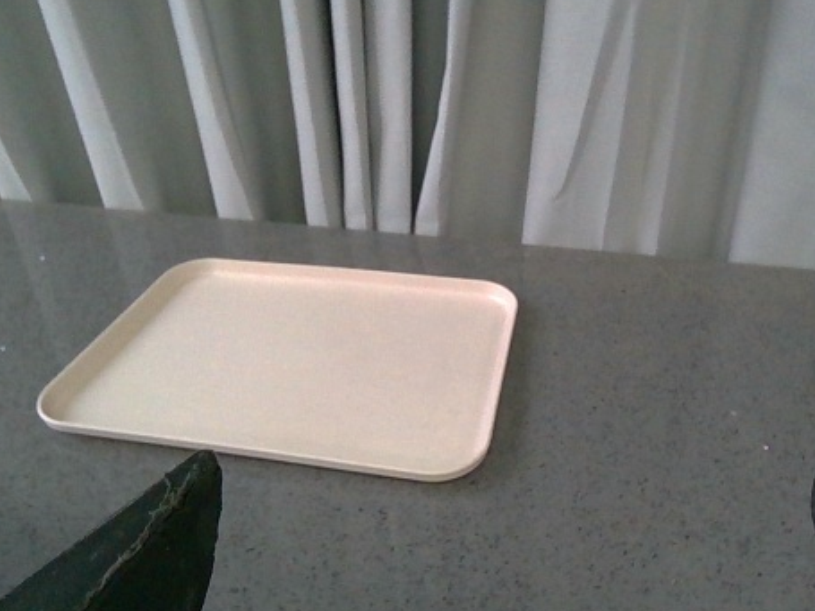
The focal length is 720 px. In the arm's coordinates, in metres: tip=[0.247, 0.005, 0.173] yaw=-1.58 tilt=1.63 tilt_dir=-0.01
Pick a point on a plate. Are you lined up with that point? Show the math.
Plate: pixel (296, 361)
Where the gripper would land, going straight down: below the image
Error right in the image ≈ -0.135 m
Error up in the image ≈ 0.378 m
Image right, in the arm's axes = (cos(yaw), sin(yaw)) = (cos(-1.58), sin(-1.58)) = (-0.009, -1.000)
Image up, in the arm's axes = (-sin(yaw), cos(yaw)) = (1.000, -0.009)
Move = error right * image right + error up * image up = -0.135 * (-0.009, -1.000) + 0.378 * (1.000, -0.009) = (0.379, 0.132) m
Target = tip + move = (0.247, 0.005) + (0.379, 0.132) = (0.626, 0.137) m
Distance to move = sqrt(0.379^2 + 0.132^2) = 0.401 m
Lined up (within 0.02 m)? 0.401 >= 0.02, so no
